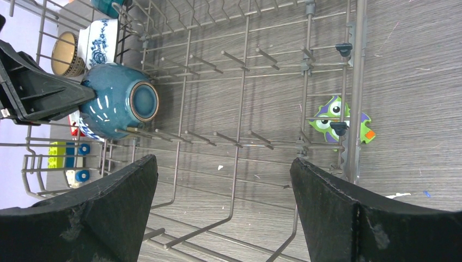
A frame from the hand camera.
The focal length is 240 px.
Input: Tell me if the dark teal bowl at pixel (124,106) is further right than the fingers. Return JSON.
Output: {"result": false}
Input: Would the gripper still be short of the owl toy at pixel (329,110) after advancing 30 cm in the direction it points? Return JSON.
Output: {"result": false}
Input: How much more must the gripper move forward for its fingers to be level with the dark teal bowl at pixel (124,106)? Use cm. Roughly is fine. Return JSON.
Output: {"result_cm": 16}
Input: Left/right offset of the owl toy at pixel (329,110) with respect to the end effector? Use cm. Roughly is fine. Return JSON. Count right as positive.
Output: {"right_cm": 13}
